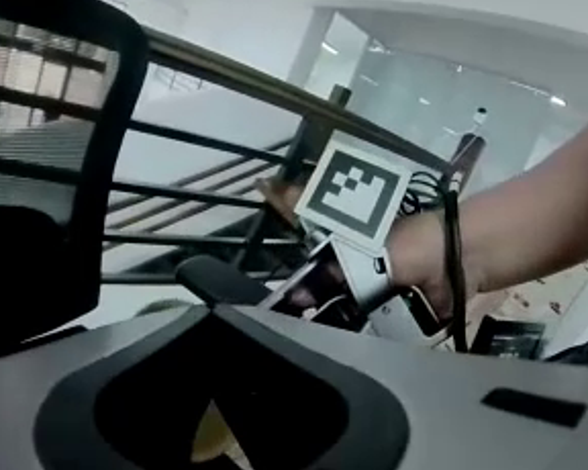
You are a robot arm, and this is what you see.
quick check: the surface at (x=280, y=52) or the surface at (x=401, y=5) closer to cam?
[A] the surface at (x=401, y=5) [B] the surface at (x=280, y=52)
[A]
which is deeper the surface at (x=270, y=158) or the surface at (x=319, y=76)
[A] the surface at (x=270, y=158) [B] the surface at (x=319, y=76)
[B]
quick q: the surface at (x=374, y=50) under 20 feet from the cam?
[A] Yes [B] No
[A]
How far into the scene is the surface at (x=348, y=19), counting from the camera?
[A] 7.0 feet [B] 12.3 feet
[B]
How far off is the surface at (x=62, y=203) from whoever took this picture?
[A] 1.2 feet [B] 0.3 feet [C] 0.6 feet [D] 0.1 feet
[A]
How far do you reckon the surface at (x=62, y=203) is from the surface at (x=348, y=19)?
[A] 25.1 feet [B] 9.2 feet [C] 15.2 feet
[C]
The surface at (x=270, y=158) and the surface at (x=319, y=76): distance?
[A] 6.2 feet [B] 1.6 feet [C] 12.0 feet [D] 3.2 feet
[C]
